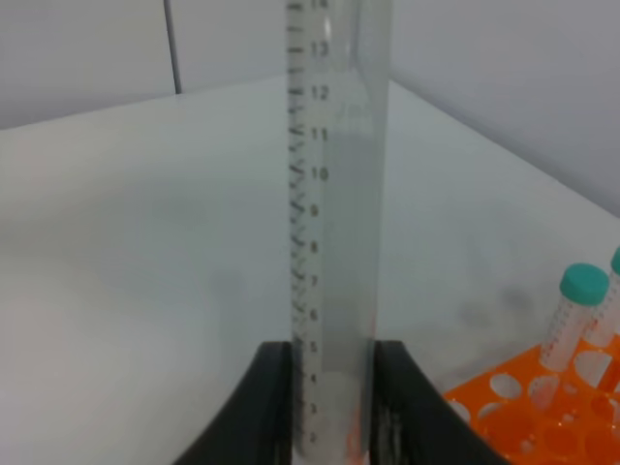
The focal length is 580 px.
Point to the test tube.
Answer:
[328, 241]

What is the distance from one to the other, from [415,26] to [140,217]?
407mm

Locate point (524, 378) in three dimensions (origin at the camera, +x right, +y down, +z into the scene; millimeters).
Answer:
(117, 77, 317)

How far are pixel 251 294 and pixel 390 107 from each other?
35.5cm

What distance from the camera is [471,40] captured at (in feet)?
2.059

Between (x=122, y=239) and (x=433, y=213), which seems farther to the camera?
(x=433, y=213)

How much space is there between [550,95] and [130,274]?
16.50 inches

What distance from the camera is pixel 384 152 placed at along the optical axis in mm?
575

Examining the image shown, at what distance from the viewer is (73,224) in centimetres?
48.9

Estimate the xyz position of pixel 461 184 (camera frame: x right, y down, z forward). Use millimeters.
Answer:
(150, -50, 570)

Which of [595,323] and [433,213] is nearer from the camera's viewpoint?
[595,323]

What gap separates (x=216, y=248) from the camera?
1.557ft

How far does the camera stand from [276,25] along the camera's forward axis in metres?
0.693

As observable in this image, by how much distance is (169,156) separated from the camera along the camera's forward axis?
58.2 centimetres

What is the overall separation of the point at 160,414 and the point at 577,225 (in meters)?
0.389

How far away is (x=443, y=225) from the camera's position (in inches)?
20.31

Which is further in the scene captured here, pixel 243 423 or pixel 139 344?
pixel 139 344

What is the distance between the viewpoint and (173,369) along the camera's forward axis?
1.241ft
